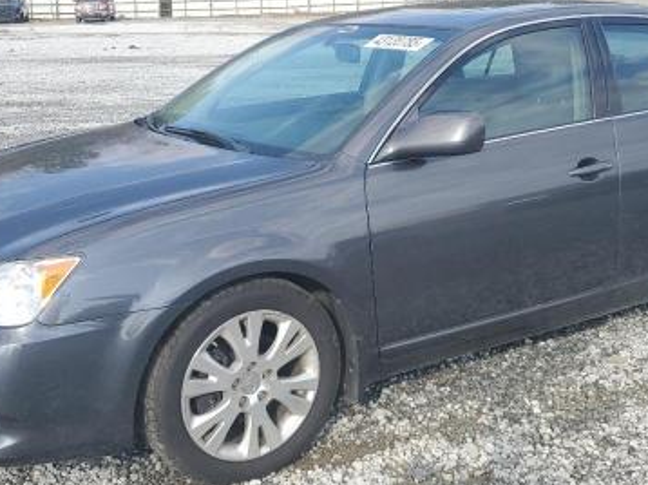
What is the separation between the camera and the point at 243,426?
335cm

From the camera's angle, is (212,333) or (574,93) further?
(574,93)

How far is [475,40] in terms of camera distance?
3.95 metres

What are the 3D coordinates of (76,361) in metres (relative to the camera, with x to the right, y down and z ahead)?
(-0.75, 0.36, 3.02)

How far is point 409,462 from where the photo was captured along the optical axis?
11.6ft

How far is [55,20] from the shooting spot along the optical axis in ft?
158

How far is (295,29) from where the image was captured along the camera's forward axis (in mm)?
4865

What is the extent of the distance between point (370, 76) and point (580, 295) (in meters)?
1.28

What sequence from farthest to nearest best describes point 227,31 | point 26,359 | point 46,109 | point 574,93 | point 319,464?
1. point 227,31
2. point 46,109
3. point 574,93
4. point 319,464
5. point 26,359

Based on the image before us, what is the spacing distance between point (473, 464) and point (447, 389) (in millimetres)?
639

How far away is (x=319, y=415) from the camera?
3.49 metres

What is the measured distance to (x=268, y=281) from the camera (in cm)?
332

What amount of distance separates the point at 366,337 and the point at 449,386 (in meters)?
0.75

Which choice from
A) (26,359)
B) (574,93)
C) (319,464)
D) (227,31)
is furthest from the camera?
(227,31)

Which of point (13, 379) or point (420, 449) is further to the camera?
point (420, 449)

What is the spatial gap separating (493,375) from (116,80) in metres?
13.0

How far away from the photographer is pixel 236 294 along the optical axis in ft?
10.6

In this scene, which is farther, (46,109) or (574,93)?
(46,109)

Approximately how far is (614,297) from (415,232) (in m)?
1.20

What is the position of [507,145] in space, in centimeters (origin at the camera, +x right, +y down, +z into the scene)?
(73, -38, 387)

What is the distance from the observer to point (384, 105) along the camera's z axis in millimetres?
3699

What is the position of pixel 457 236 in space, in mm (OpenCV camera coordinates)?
(501, -24, 3687)

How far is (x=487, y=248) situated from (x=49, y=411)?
1719 mm
